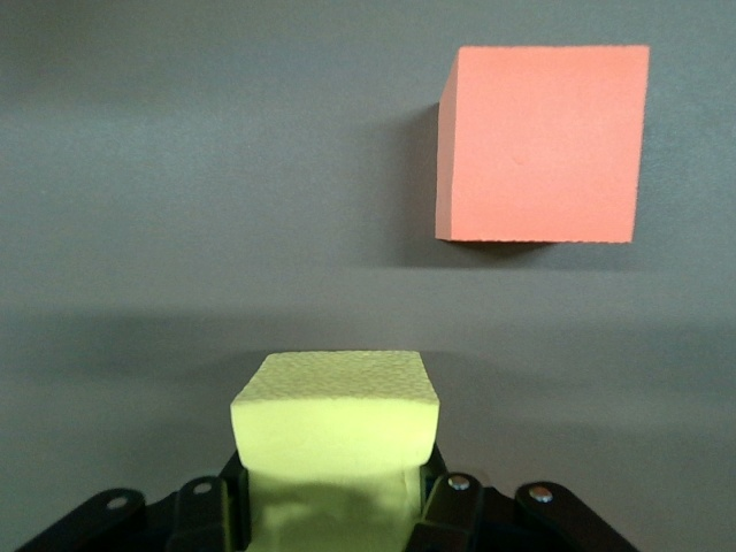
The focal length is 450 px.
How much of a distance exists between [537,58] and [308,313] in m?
0.141

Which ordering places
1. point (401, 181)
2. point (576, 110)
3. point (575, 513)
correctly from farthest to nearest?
1. point (401, 181)
2. point (576, 110)
3. point (575, 513)

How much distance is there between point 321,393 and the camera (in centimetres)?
12.3

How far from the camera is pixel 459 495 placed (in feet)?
0.357

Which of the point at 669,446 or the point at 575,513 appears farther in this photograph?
the point at 669,446

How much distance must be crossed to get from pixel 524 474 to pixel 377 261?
12.6 cm

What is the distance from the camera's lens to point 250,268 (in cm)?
21.4

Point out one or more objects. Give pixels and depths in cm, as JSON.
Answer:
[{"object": "yellow block", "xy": [337, 414], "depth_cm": 11.8}]

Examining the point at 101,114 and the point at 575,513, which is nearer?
the point at 575,513

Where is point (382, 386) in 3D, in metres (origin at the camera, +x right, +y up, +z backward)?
(0.003, -0.032, -0.130)

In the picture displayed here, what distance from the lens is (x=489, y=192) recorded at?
0.147 metres

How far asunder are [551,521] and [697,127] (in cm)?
19.0

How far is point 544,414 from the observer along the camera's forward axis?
0.212m

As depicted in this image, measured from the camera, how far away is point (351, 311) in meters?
0.213

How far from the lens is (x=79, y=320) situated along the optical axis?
0.726 feet

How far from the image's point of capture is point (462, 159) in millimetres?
147

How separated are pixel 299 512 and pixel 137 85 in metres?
0.201

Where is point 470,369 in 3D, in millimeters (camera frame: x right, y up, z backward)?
(48, -44, -212)
